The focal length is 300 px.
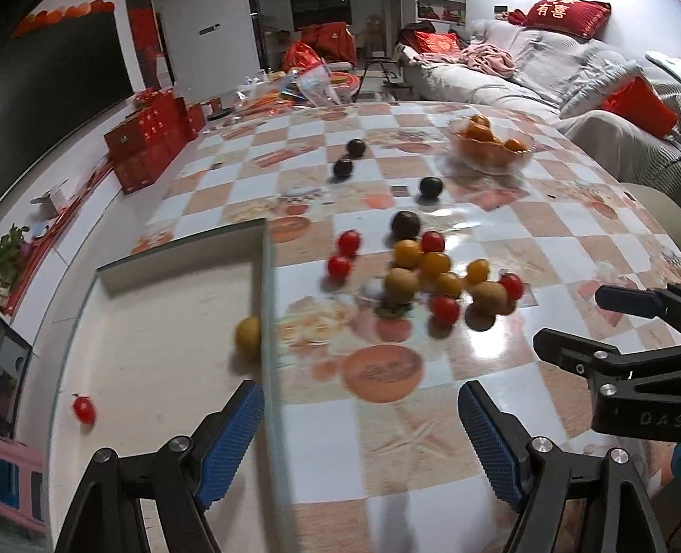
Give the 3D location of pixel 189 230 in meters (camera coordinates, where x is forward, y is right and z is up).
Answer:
(0.318, -0.181, 0.058)

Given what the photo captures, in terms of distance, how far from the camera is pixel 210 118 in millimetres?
849

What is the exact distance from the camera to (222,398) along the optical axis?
0.564 ft

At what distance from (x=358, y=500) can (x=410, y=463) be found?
0.037m

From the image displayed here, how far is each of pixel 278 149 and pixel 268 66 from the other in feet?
15.508

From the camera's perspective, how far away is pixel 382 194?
1.040 feet

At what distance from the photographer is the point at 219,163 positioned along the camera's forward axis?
443 mm

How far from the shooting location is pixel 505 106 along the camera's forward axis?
99.1cm

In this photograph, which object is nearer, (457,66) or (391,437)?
(391,437)

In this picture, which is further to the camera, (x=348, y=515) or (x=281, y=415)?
(x=281, y=415)

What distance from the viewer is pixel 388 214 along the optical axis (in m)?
0.292

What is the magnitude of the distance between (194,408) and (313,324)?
4.16 inches

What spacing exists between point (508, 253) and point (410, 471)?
0.205m

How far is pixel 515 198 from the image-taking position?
0.985 feet

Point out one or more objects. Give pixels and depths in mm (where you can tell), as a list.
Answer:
- tray [176,332]: 214 mm
- tan round fruit [249,335]: 178 mm
- small red tomato [83,410]

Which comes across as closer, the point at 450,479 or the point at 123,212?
the point at 450,479

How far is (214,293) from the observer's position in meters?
0.239

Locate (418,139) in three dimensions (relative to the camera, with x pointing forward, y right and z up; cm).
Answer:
(42.4, 12.0, 22.0)
